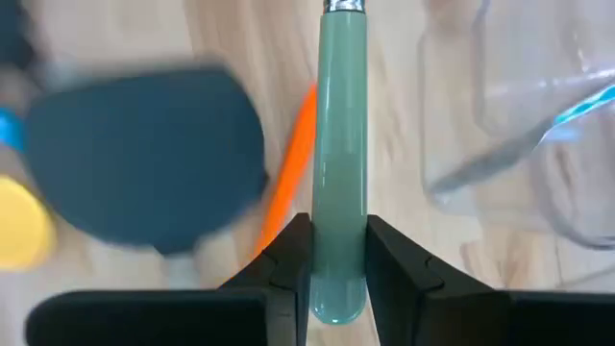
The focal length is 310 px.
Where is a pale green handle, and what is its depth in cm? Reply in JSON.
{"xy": [340, 161], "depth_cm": 9.1}
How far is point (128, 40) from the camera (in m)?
0.204
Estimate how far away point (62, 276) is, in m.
0.188
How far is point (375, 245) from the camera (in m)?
0.083
